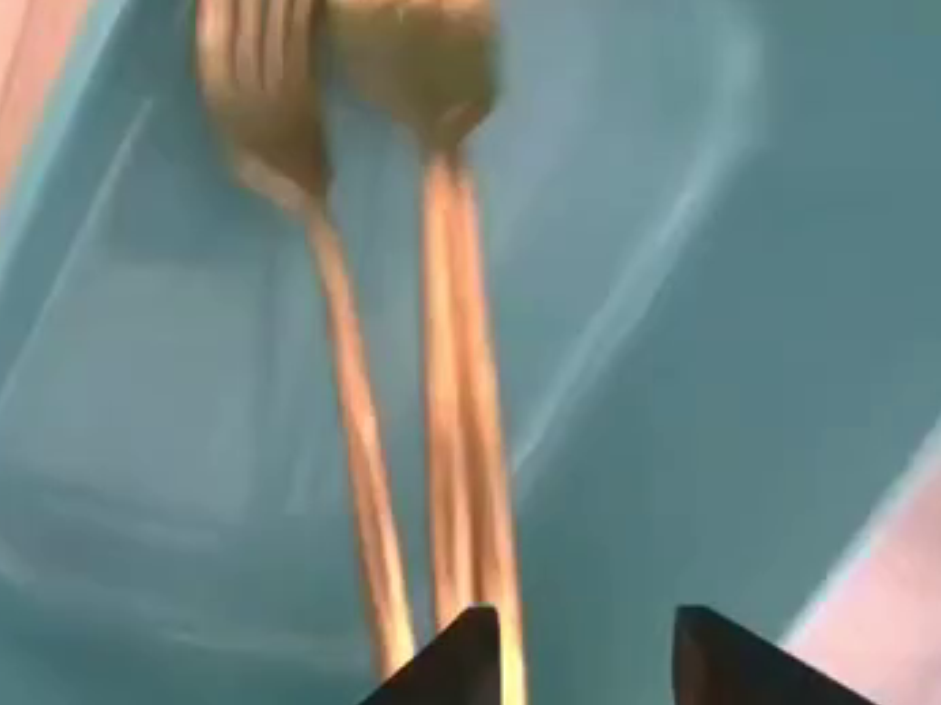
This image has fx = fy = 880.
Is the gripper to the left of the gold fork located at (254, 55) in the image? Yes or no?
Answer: no
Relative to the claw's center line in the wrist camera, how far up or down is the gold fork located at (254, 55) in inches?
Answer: 2.8 in up relative to the gripper axis.
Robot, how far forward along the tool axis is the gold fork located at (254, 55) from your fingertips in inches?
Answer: Approximately 2.3 in.
